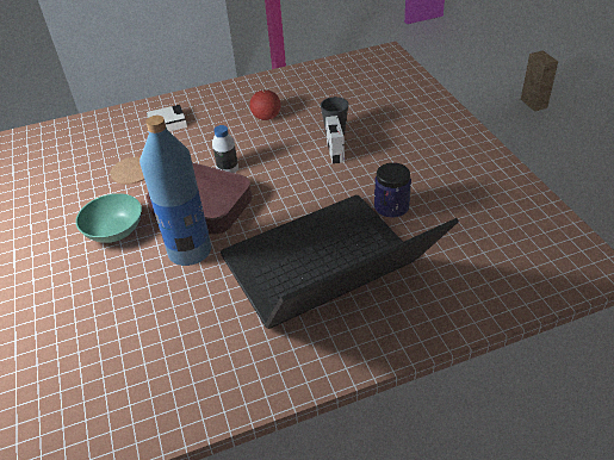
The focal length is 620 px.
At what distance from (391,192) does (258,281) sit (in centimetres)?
31.8

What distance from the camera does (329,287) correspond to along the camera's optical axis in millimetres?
1001

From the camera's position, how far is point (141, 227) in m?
1.312

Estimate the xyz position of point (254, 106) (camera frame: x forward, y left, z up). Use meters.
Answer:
(1.530, 0.129, 0.305)

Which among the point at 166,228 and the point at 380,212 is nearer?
the point at 166,228

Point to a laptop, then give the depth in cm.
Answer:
[318,256], 120.1 cm

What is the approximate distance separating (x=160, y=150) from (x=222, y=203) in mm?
312

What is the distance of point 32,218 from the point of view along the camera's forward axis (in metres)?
1.352

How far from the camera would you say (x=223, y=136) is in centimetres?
136.1

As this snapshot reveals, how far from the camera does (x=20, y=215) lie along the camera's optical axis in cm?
136.3

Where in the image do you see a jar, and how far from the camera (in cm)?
(392, 190), 123.1 cm

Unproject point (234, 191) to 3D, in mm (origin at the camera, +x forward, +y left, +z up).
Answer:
(1374, 160, 86)

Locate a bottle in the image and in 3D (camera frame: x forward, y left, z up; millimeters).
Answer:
(174, 194), at (1099, 233, 62)

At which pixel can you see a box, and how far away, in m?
(335, 140), 1.382 m

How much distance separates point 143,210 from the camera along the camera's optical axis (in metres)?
1.350

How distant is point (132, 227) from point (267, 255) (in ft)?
0.926

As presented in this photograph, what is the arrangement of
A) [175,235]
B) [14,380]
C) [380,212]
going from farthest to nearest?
[380,212] → [175,235] → [14,380]

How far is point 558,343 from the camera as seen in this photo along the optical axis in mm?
2104

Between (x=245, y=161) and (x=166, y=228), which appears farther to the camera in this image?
(x=245, y=161)

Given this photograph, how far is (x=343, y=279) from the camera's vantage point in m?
0.992

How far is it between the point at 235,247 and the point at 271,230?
0.268 ft
